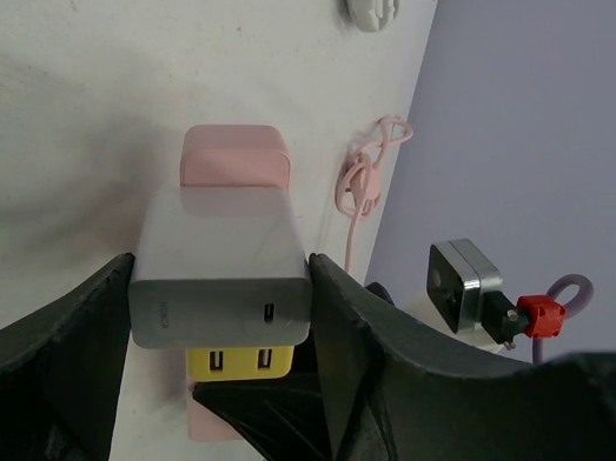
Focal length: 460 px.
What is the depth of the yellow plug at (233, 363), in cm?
16.8
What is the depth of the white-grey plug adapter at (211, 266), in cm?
13.1
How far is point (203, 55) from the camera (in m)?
0.243
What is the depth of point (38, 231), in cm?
17.6
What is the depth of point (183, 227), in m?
0.150
